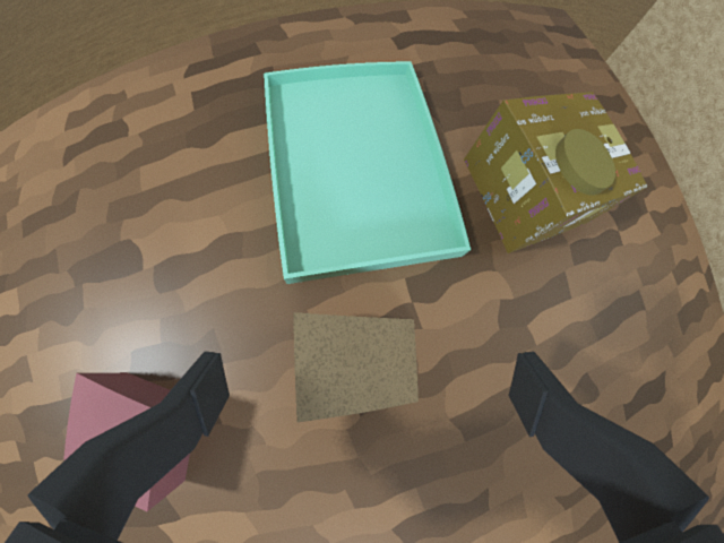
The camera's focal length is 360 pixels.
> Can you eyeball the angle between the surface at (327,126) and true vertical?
90°
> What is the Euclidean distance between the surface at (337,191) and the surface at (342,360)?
4 in
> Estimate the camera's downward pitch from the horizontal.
75°
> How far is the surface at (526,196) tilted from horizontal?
90°
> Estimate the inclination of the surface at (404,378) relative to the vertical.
54°
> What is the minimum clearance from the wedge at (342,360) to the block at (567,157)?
3 in
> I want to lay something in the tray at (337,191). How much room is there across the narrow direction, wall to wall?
4 in
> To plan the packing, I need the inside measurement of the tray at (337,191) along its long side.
5 in
